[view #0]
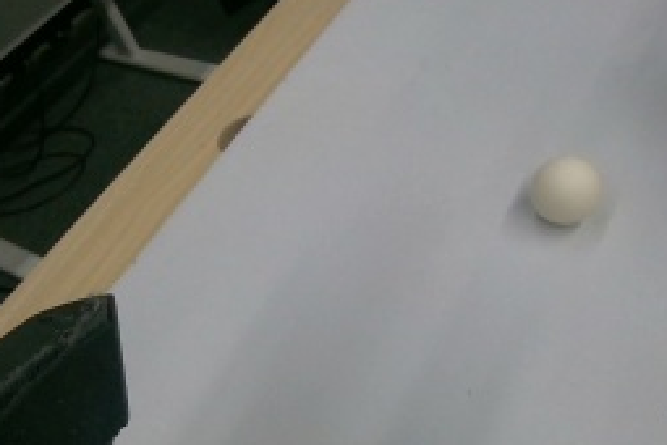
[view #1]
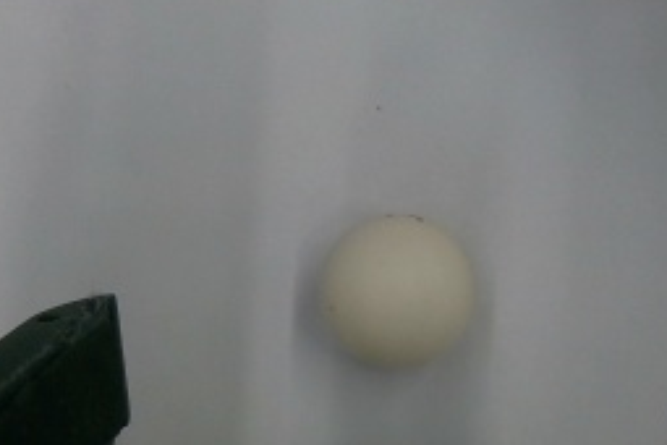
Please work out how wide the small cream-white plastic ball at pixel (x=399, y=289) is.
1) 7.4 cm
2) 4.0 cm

2

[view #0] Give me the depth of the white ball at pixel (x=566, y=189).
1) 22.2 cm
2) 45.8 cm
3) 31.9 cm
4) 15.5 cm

3

